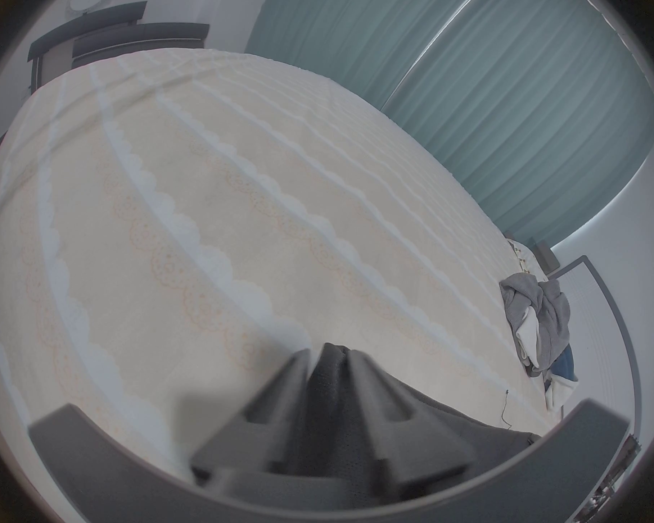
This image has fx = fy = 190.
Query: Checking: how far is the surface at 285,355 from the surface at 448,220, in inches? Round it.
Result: 15 in.
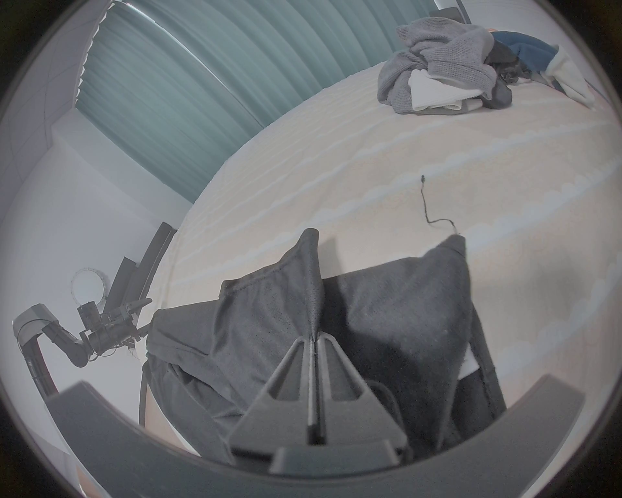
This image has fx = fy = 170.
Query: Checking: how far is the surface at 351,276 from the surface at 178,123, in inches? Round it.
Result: 83 in.
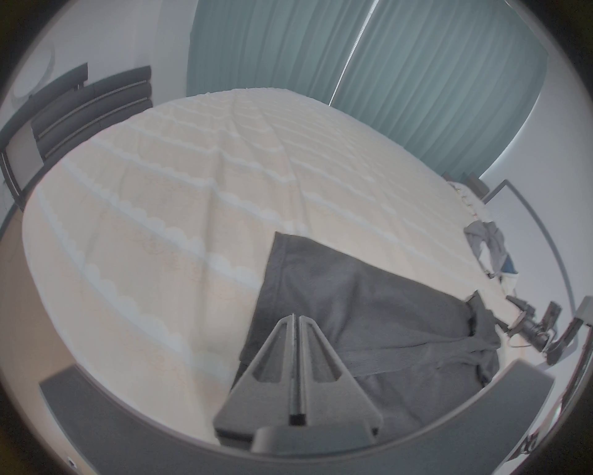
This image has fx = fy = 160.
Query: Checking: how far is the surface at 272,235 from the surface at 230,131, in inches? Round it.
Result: 10 in.
